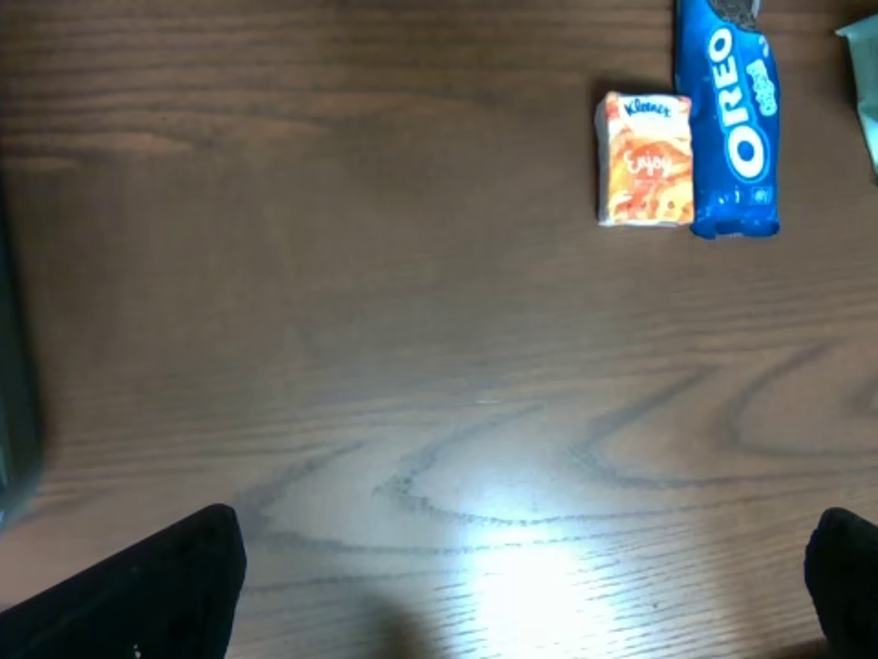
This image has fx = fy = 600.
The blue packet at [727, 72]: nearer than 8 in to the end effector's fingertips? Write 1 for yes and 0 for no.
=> 0
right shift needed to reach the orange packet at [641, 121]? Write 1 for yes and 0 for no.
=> 1
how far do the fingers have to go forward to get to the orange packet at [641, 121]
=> 28.4 cm
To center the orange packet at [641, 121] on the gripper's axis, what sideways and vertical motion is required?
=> right 6.8 cm and up 3.1 cm
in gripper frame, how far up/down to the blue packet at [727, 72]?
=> up 5.6 cm
